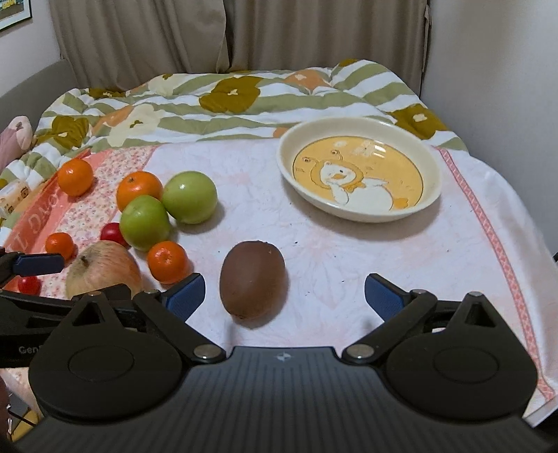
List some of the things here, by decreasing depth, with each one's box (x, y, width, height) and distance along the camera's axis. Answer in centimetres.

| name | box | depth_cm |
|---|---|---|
| beige curtain | [225, 0, 203, 93] | 109.4 |
| beige curtain | [49, 0, 180, 90] | 108.1 |
| striped floral blanket | [0, 60, 466, 130] | 90.1 |
| yellow cartoon plate | [277, 117, 164, 106] | 31.1 |
| green apple | [161, 171, 57, 53] | 23.7 |
| red cherry tomato | [100, 222, 29, 26] | 23.2 |
| green apple | [119, 195, 52, 57] | 21.7 |
| brown kiwi fruit | [219, 241, 67, 79] | 18.5 |

